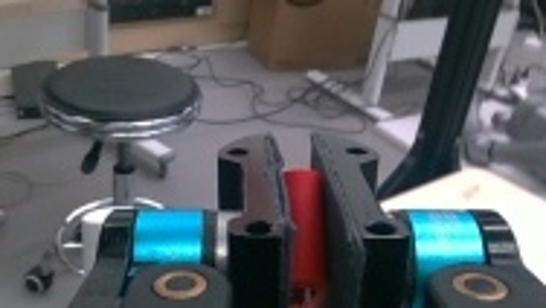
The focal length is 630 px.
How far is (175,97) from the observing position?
4.057 ft

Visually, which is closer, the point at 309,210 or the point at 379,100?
the point at 309,210

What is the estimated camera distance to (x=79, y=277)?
1.486 metres

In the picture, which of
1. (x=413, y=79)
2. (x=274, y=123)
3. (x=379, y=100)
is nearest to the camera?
(x=274, y=123)

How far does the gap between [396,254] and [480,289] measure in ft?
0.043

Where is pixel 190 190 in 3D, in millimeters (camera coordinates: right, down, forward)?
(-253, 111, 1905)

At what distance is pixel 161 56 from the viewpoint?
2828mm

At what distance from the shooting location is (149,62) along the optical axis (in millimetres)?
1381

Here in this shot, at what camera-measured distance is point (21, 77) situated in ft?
7.542

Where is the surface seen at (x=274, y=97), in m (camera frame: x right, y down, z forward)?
(0.002, -0.230, 2.609)

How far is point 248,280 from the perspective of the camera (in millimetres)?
85

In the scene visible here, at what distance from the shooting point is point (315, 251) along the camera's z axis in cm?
10.0

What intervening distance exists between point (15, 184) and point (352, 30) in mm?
1702

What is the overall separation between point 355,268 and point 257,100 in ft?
8.173

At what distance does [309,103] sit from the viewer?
2.620m

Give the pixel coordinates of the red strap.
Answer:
(306, 251)

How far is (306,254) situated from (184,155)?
2.007 m
